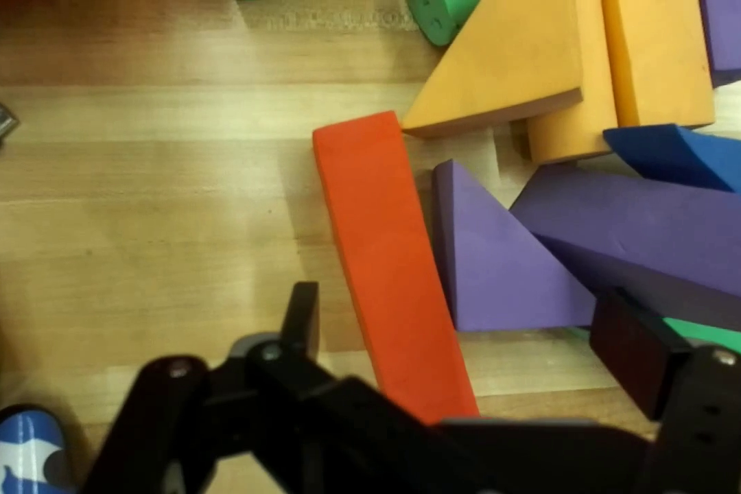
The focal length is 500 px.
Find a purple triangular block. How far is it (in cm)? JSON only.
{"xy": [508, 267], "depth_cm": 21.7}
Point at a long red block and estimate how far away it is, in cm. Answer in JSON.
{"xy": [392, 267], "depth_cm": 21.2}
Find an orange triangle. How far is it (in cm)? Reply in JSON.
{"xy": [508, 61], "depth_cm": 19.4}
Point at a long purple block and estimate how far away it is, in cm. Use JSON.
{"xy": [673, 234], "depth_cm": 18.6}
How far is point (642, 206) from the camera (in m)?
0.201
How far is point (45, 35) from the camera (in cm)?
23.4
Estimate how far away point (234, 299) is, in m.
0.241
